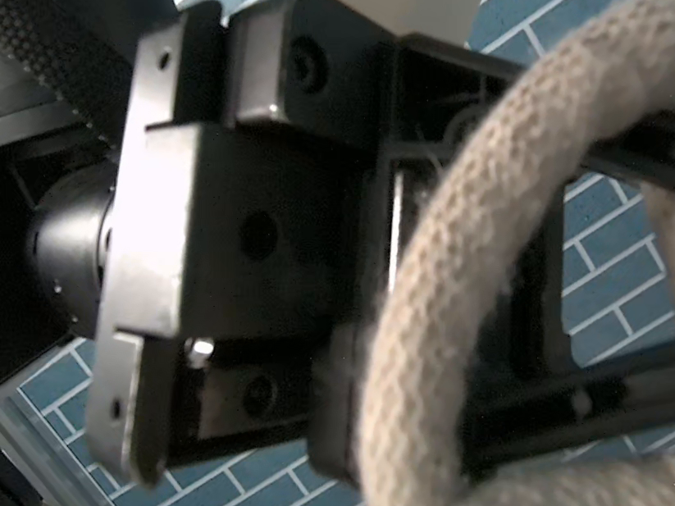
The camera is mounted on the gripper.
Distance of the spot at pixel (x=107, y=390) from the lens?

Roughly 84 millimetres from the viewpoint.

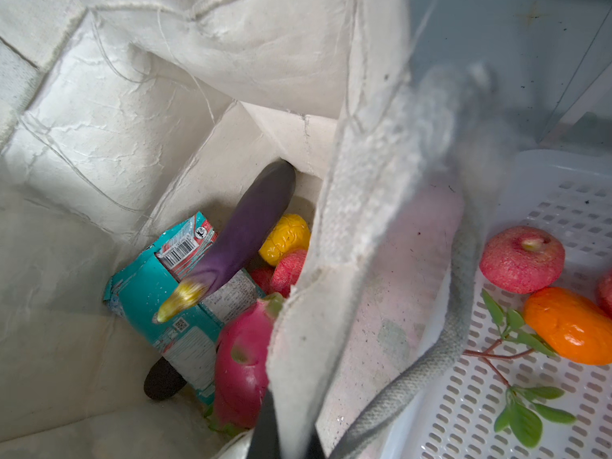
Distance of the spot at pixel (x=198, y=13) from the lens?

Roughly 99 millimetres from the viewpoint.

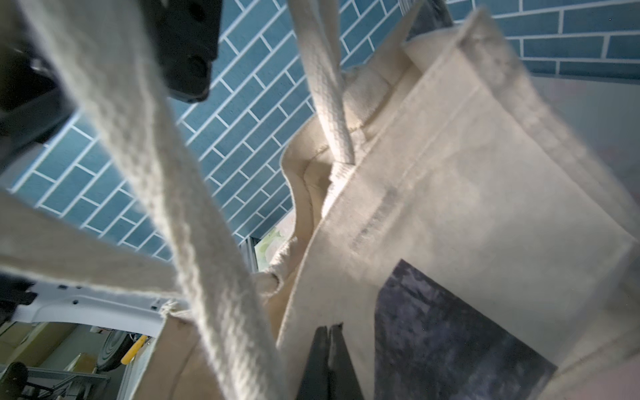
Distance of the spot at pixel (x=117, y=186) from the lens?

Roughly 527 millimetres from the viewpoint.

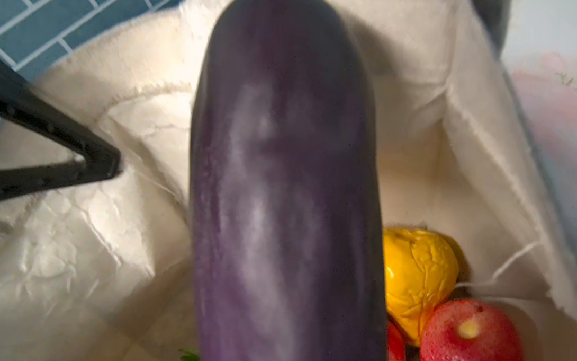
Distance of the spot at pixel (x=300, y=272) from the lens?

Roughly 61 millimetres from the viewpoint.

